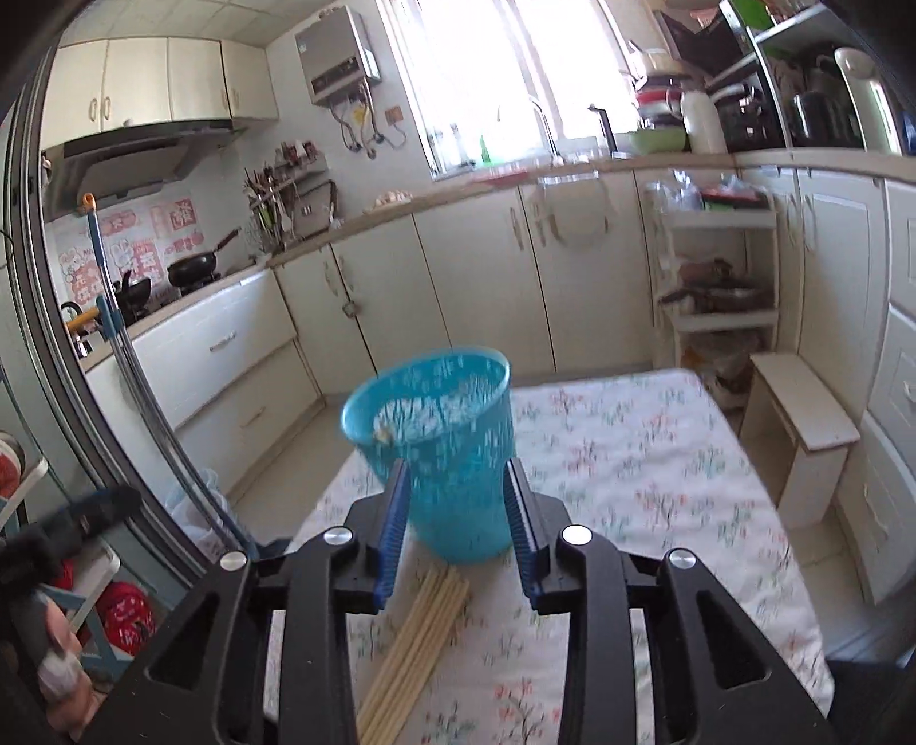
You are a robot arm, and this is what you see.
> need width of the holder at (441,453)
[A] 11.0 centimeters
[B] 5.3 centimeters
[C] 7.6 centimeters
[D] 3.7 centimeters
[A]
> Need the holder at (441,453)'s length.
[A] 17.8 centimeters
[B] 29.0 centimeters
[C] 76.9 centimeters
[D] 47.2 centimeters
[A]
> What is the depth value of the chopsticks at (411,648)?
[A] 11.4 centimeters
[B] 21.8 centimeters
[B]
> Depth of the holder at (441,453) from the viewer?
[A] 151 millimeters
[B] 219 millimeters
[B]
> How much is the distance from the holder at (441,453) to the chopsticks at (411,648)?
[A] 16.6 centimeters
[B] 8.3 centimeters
[A]
